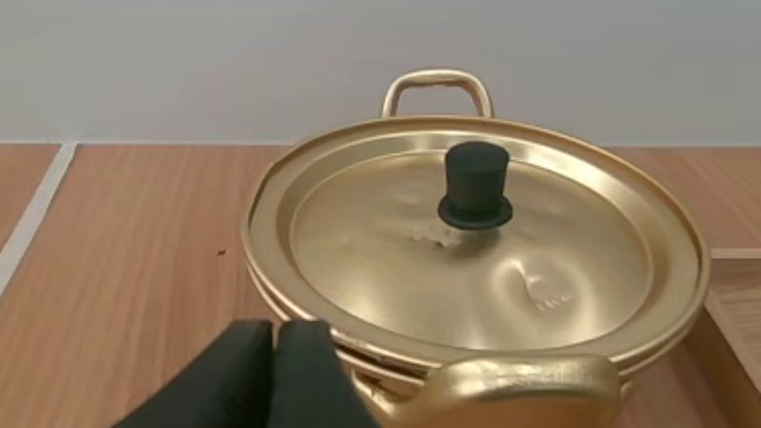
Question: How far off is the black knob from whoever took this picture?
A) 144 millimetres B) 532 millimetres C) 277 millimetres
Answer: C

Question: What's the grasp width for the black knob?
A) 20 millimetres B) 72 millimetres C) 38 millimetres
Answer: A

Question: What is the length of the black knob at its widest or tallest, whichever is longer?
A) 58 millimetres B) 33 millimetres
Answer: B

